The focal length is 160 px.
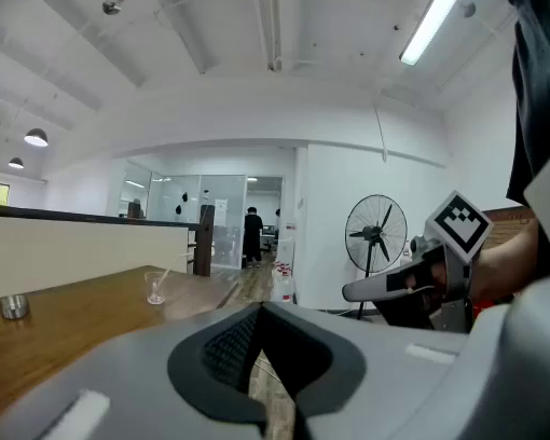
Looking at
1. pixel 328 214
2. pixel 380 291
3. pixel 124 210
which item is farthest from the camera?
pixel 124 210

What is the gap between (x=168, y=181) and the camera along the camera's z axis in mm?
4019

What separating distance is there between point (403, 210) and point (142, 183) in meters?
5.34

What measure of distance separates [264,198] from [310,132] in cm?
288.3

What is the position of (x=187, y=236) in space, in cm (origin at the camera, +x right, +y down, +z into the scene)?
(-79.4, 15.1, 134.4)

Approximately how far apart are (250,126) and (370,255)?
2124 mm

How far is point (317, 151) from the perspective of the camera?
6.501 ft

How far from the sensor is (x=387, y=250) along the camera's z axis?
5.472 feet

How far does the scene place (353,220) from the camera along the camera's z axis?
67.00 inches

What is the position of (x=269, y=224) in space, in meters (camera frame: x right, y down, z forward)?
(-0.174, 0.142, 4.769)

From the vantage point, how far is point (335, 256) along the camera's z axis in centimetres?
188.5

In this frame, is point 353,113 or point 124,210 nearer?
point 353,113

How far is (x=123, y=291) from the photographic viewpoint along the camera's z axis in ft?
1.46

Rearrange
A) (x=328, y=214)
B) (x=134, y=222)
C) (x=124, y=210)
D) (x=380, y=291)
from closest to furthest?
1. (x=380, y=291)
2. (x=134, y=222)
3. (x=328, y=214)
4. (x=124, y=210)

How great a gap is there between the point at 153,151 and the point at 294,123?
7.415 ft

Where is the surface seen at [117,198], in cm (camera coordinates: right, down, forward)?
(-322.4, -45.7, 246.9)

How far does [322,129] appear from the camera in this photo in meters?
1.96

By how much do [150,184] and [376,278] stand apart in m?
4.88

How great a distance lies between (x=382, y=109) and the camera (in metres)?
1.98

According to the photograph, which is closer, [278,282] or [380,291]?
[380,291]

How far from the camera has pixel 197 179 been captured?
13.208ft

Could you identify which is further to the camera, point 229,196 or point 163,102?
point 229,196

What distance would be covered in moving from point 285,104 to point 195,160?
3.06 metres
